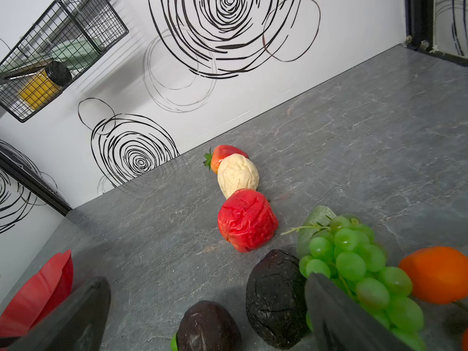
L/R of the dark avocado seen at (275, 302) w.r.t. gripper = right
the orange seen at (441, 270) distance from lens = 14.2 centimeters
the orange seen at (441, 270) lateral position vs fingertips = 16.0 centimeters to the right
gripper advance needed to reach the dark avocado seen at (275, 302) = 5.0 centimeters
wrist frame vert delta from the tool axis to the dark avocado seen at (275, 302) = 9.3 centimeters down
